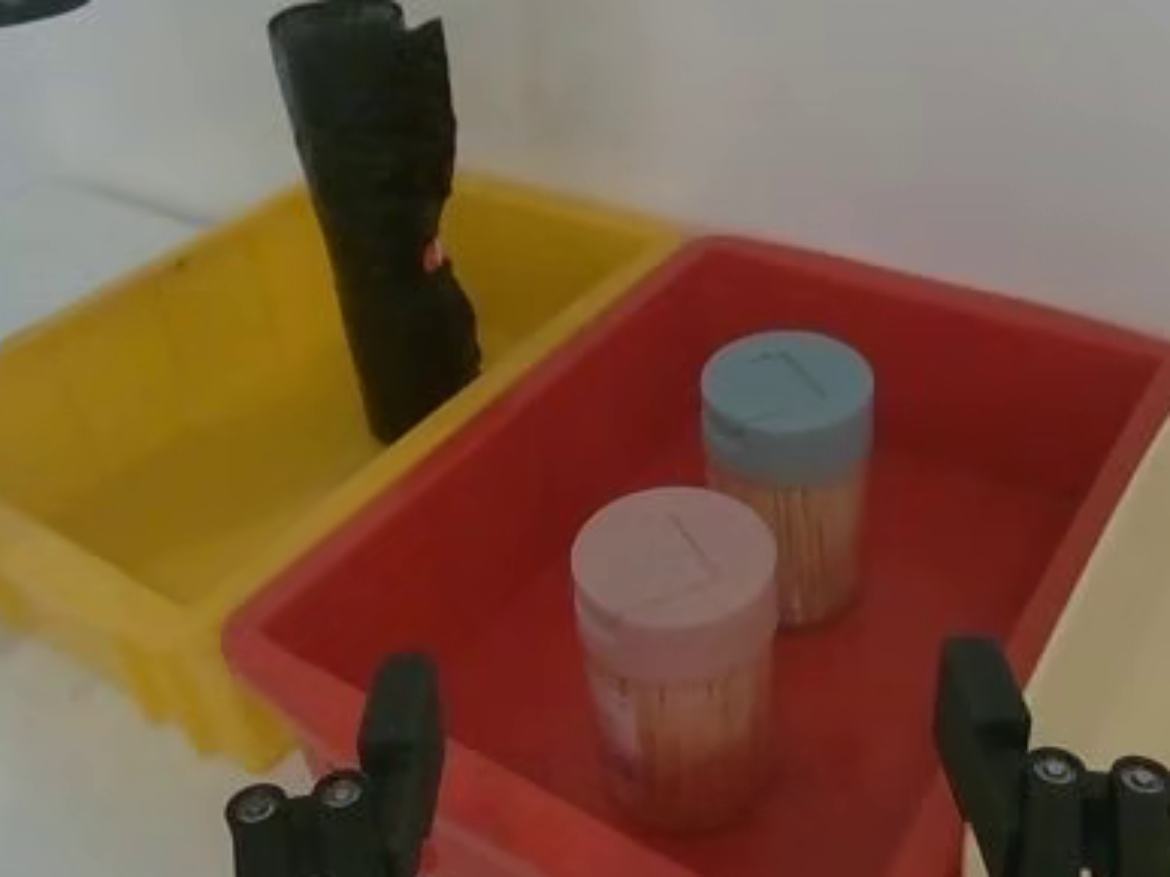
Operator: Determine whether the pink-lidded jar at <669, 651> is narrower than 8.7 cm. Reply YES or NO.
Robot: YES
Operator: Report the depth value at the pink-lidded jar at <669, 651>. Roughly is fine. Reply in plain English.
Robot: The camera depth at the pink-lidded jar at <669, 651> is 28 cm.
Operator: how long the pink-lidded jar at <669, 651> is? Roughly is fine. Reply in plain English.
Robot: Along its longest axis, the pink-lidded jar at <669, 651> measures 9 cm.
Operator: depth from camera for the blue-lidded jar at <790, 467>
Roughly is fine. Reply in plain English.
Robot: The blue-lidded jar at <790, 467> is at a depth of 34 cm.
Operator: Taking depth into account, what's the distance between the pink-lidded jar at <669, 651> and the blue-lidded jar at <790, 467>? Roughly is fine. Reply in plain English.
Robot: The straight-line distance between the pink-lidded jar at <669, 651> and the blue-lidded jar at <790, 467> is 8 cm.
